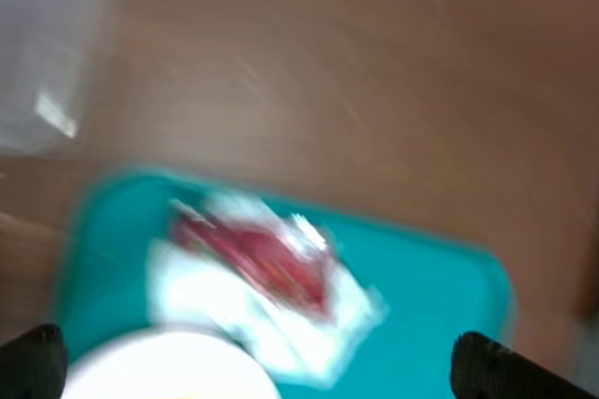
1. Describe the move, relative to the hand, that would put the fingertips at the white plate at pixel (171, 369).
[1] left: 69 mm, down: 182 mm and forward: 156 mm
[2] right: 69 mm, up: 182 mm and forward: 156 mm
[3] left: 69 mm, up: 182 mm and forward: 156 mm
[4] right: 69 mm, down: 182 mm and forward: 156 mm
1
